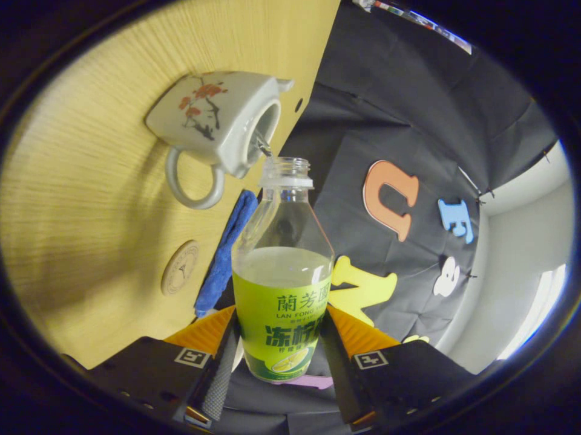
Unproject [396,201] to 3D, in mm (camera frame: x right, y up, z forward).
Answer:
(477, 85, 781)

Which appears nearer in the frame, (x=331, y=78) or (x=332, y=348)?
(x=332, y=348)

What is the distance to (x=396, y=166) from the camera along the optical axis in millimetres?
805

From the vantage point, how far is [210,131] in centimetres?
5.7

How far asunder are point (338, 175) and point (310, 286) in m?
0.689

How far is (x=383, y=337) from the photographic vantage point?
0.079 meters

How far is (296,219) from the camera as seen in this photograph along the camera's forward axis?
0.339ft

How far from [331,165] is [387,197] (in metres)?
0.296

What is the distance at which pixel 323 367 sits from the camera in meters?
0.555

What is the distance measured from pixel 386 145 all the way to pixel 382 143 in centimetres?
2.3

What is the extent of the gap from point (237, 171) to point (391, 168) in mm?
904

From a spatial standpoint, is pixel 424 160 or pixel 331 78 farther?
pixel 424 160

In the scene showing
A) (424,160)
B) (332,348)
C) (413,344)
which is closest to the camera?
(413,344)

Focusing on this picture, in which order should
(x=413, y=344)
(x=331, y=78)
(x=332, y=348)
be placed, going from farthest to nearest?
(x=331, y=78) > (x=332, y=348) > (x=413, y=344)

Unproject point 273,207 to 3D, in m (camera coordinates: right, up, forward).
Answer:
(-0.009, 0.006, 0.106)

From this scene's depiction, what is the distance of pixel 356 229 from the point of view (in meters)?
0.704

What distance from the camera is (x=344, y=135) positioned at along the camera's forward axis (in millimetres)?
760

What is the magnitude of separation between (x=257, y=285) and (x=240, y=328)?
0.184ft

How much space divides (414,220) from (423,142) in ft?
1.913

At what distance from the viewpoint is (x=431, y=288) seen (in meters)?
0.764

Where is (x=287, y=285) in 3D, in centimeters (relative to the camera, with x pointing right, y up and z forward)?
(-0.1, -3.8, 8.9)

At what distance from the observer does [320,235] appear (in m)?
0.107

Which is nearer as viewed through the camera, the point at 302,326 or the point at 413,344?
the point at 413,344
